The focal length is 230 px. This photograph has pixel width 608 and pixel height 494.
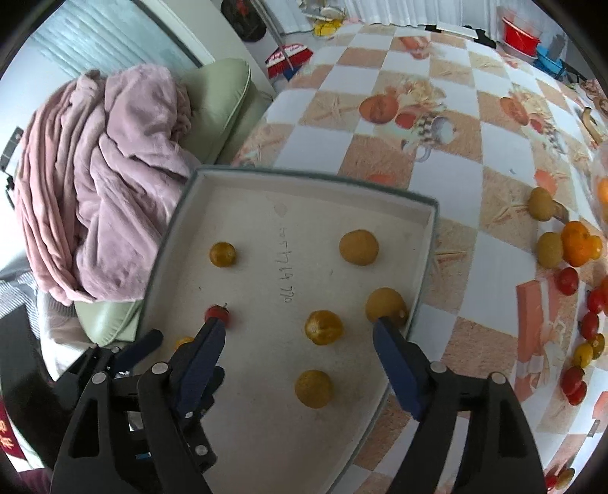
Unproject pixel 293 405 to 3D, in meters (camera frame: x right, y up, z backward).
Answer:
(-0.004, -0.106, -0.147)

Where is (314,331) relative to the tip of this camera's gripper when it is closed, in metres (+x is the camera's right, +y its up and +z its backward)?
(0.009, -0.007, -0.009)

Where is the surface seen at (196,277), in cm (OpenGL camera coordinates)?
(-9.5, -1.7, -20.3)

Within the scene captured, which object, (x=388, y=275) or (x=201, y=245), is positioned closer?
(x=388, y=275)

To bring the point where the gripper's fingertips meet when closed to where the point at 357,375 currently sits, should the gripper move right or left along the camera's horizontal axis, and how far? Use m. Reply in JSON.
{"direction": "right", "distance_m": 0.039}

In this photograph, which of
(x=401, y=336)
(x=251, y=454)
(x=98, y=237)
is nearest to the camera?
(x=401, y=336)

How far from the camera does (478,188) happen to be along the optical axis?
14.1cm

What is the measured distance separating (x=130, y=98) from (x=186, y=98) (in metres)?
0.204

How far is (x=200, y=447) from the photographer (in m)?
0.090

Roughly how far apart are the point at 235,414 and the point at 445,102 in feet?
1.188

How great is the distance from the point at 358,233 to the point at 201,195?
6.24 inches

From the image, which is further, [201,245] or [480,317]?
[201,245]

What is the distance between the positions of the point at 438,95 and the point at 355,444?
1.051 ft

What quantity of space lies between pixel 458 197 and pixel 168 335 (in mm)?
288

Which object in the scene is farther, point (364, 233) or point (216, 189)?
point (216, 189)

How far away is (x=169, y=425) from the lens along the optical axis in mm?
46

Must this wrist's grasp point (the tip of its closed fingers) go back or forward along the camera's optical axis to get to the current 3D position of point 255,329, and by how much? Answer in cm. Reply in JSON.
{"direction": "forward", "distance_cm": 4.1}

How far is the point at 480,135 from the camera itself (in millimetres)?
148

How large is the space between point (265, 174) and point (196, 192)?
0.271 feet

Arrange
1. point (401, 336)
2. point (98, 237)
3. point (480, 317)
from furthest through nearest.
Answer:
1. point (98, 237)
2. point (480, 317)
3. point (401, 336)

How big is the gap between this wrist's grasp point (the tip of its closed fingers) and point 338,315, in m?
0.028

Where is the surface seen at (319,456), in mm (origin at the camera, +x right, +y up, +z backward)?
(16, -149, -129)

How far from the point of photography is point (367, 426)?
10.5 centimetres

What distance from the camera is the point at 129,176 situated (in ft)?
1.185

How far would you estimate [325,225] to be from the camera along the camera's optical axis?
6.85 inches

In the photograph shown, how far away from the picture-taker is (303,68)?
0.820 ft

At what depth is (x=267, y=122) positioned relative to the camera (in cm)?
23.4
